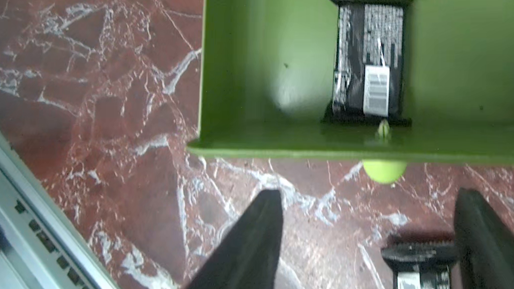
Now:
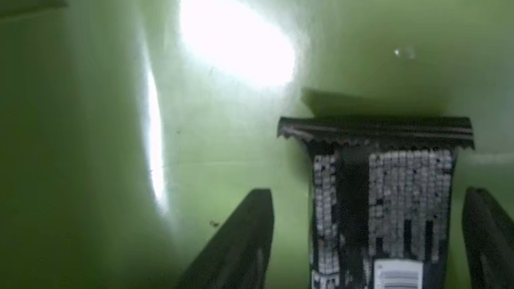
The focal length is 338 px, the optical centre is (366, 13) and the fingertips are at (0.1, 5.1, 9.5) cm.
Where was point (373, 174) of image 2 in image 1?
[366, 15]
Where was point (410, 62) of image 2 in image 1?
out of view
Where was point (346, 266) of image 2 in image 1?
[352, 65]
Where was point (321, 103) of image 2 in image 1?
out of view
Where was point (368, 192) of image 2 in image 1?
[364, 25]
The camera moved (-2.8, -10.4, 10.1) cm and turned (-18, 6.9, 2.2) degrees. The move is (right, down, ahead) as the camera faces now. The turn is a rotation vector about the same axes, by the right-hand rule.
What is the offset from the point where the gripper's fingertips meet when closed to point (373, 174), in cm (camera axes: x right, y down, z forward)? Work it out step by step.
In image 1: (366, 15)
Lens distortion: small
Without the rotation = (366, 15) rotated by (18, -6.9, -2.2) degrees = (322, -94)
Disparity in y = -94 - 174 = -268 px
Pixels from centre = -94 - 13 = -107 px
Depth = (focal length * move down - pixels from centre * move ahead) / disparity = (338 * (-10.4) - (-107) * 10.1) / (-268) = (-3515.2 - (-1080.7)) / (-268) = -2434.5 / (-268) = 9.1 cm
Right of the camera: about 0.2 cm
Down from the camera: about 4.1 cm
From the fingertips = (right, down, depth) - fingertips = (0.2, 4.1, 9.1) - (0.1, 5.1, 9.5) = (0.1, -1.0, -0.4) cm
Would closing now pinch that exact spot? maybe
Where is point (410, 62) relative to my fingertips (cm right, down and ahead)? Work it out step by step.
In image 1: out of view, so can't triangulate
Depth by eye: about 10.3 cm
Right of the camera = (x - centre x) * depth / focal length = (410 - 366) * 10.3 / 338 = 1.3 cm
Down from the camera = (y - centre y) * depth / focal length = (62 - 13) * 10.3 / 338 = 1.5 cm
From the fingertips = (right, down, depth) - fingertips = (1.3, 1.5, 10.3) - (0.1, 5.1, 9.5) = (1.2, -3.6, 0.8) cm
Would closing now pinch that exact spot? no
